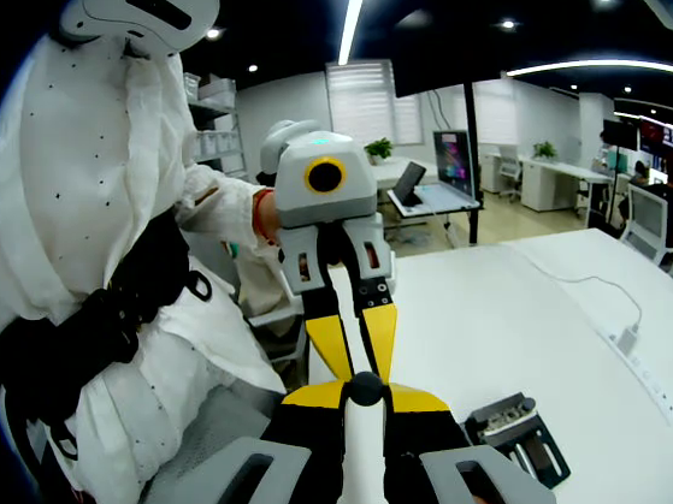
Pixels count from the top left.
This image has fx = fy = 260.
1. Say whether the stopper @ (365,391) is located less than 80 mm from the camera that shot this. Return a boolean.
False
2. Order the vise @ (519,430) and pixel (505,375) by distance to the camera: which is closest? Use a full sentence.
Between the vise @ (519,430) and pixel (505,375), the one more in the foreground is the vise @ (519,430).
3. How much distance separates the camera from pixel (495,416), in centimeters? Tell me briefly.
Looking through the camera, pixel (495,416) is about 21.3 cm away.
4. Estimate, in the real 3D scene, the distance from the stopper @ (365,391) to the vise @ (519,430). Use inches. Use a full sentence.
The distance from the stopper @ (365,391) to the vise @ (519,430) is 9.9 in.
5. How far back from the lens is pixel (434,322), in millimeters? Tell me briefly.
In camera coordinates, pixel (434,322) has a depth of 452 mm.
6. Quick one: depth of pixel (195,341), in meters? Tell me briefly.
Pixel (195,341) is at a depth of 0.179 m.
